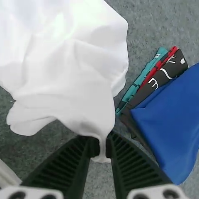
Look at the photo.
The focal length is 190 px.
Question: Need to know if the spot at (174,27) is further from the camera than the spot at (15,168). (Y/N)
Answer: Y

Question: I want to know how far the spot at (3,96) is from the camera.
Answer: Roughly 0.223 metres from the viewpoint.

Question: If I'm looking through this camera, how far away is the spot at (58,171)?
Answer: I'd say 0.090 metres.

